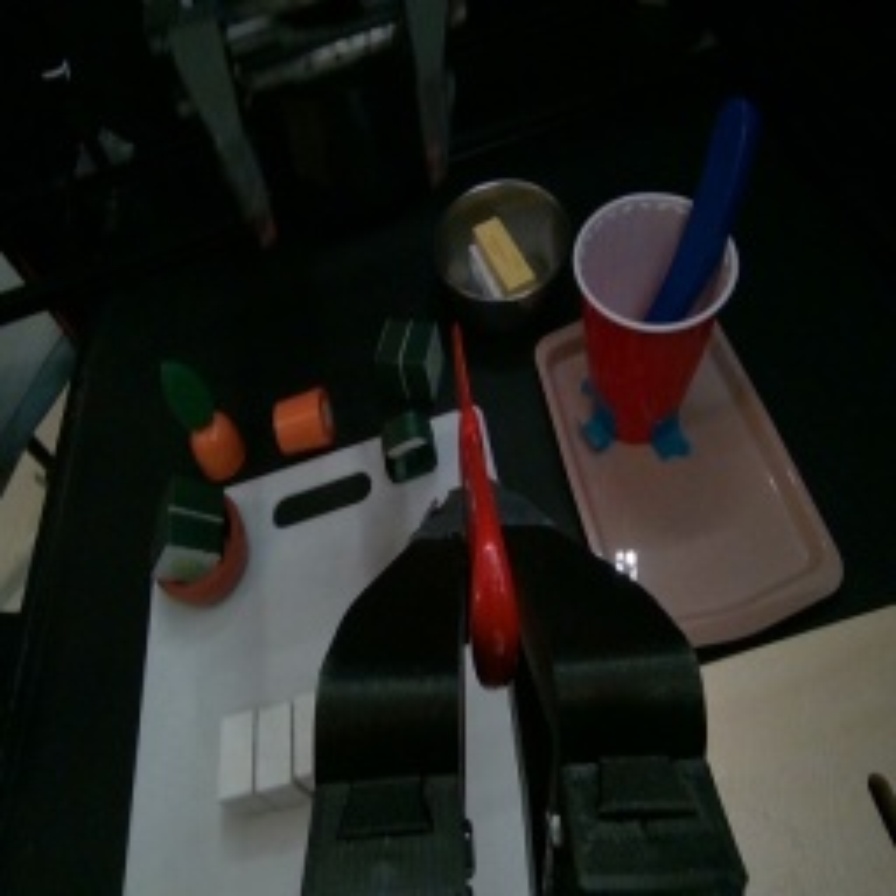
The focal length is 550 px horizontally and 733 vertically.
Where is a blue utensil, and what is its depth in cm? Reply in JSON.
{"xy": [729, 159], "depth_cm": 33.8}
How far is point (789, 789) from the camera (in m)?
0.21
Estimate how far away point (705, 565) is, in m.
0.38
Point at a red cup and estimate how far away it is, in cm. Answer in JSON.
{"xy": [638, 372], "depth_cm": 36.8}
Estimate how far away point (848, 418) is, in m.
0.41
